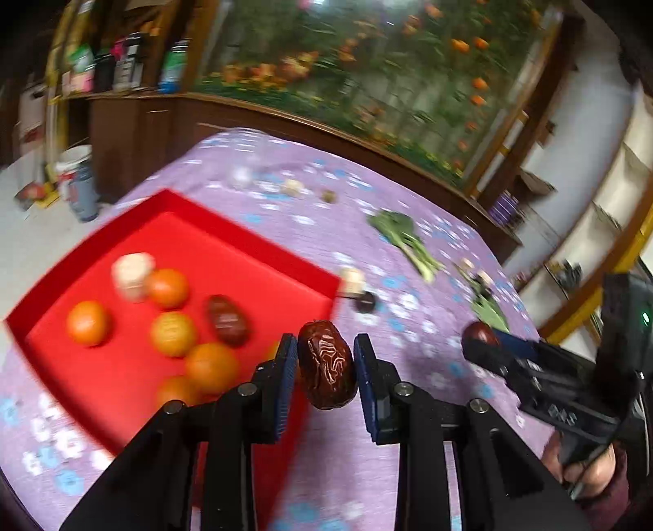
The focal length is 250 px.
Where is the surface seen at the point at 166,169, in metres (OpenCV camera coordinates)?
(-0.264, -0.175, 0.328)

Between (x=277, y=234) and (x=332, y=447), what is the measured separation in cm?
25.8

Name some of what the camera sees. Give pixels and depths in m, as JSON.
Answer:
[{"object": "red tray", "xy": [245, 241], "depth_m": 0.255}, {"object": "wrinkled red date", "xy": [327, 370], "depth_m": 0.102}]

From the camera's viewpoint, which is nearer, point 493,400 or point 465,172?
point 493,400

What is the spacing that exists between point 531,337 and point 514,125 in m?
1.464

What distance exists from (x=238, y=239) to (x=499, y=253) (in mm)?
1831

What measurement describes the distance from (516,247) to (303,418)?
76.65 inches

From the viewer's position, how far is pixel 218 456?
0.156 feet

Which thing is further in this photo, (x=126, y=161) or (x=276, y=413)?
(x=126, y=161)

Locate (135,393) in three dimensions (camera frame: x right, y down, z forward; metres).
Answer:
(-0.134, 0.084, 0.124)

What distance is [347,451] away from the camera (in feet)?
0.535

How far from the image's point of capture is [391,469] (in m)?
0.160

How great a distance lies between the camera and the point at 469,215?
1.415 metres

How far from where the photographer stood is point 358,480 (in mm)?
146

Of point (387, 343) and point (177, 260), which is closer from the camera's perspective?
point (177, 260)

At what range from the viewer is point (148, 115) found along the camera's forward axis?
34.03 inches

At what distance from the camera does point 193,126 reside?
3.411 ft

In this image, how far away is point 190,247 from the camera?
0.783 feet
